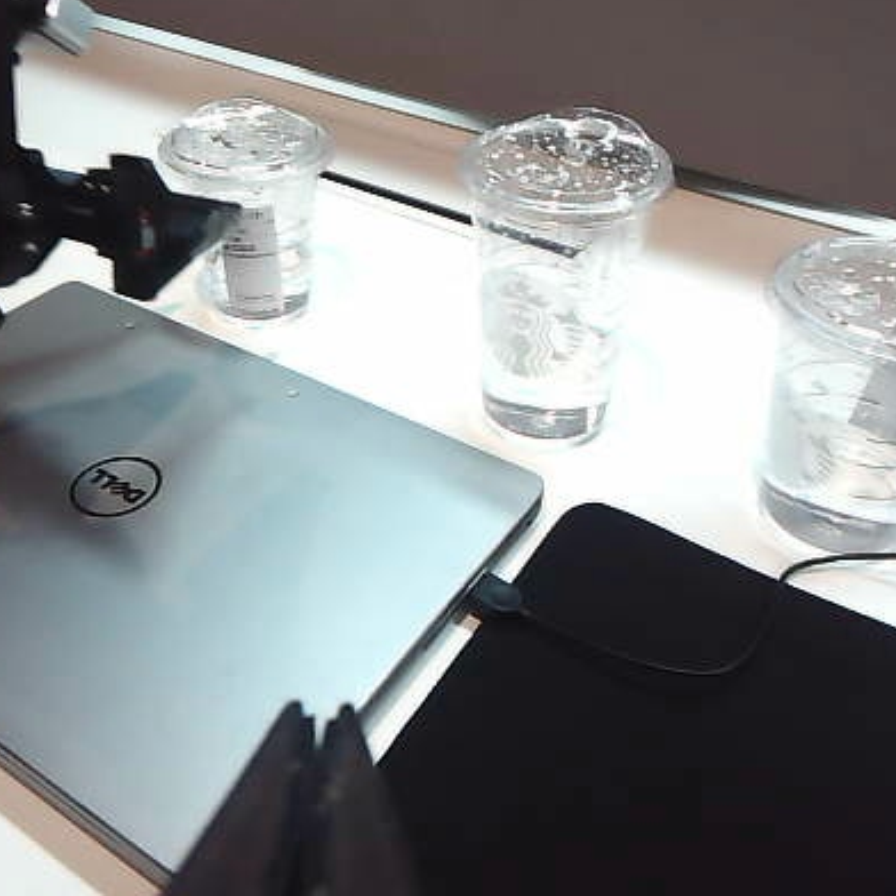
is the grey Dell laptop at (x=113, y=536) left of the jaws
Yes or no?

yes

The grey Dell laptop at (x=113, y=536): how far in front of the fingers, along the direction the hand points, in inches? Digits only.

10.7

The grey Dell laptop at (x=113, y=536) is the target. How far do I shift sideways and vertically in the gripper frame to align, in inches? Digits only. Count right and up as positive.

(-5.1, -8.7)

